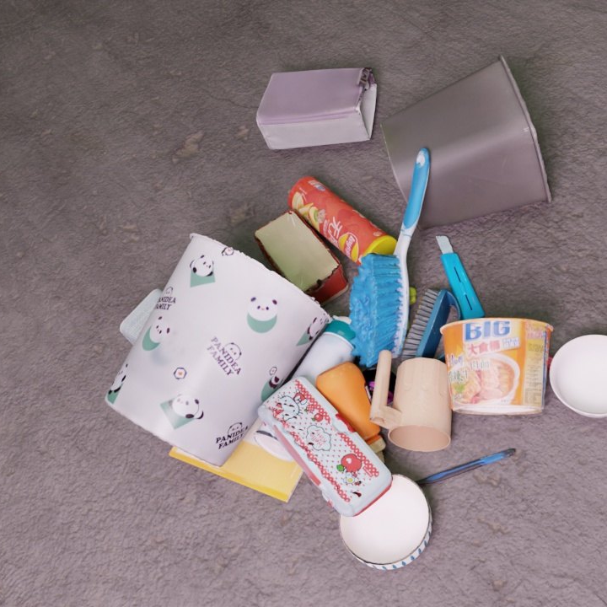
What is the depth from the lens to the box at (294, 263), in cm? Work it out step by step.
Edge pixels: (270, 221), (334, 297)
Actual span across the view ≈ 15.9 cm
Span in the image = √((334 − 270)² + (297 − 221)²) = 99 px
Focal length ≈ 770 px
Distance = focal length × actual span ÷ span in the image = 770 × 15.9 ÷ 99 = 123.7 cm
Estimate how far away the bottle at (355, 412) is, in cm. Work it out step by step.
Edge pixels: (320, 374), (385, 447)
Actual span across the view ≈ 13.3 cm
Span in the image = √((385 − 320)² + (447 − 374)²) = 98 px
Distance = focal length × actual span ÷ span in the image = 770 × 13.3 ÷ 98 = 104.5 cm
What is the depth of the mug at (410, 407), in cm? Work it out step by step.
Edge pixels: (416, 357), (416, 451)
Actual span across the view ≈ 12.6 cm
Span in the image = 451 − 357 = 94 px
Distance = focal length × actual span ÷ span in the image = 770 × 12.6 ÷ 94 = 103.2 cm
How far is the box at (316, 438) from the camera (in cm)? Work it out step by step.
Edge pixels: (277, 390), (372, 504)
Actual span across the view ≈ 18.8 cm
Span in the image = √((372 − 277)² + (504 − 390)²) = 148 px
Distance = focal length × actual span ÷ span in the image = 770 × 18.8 ÷ 148 = 97.8 cm
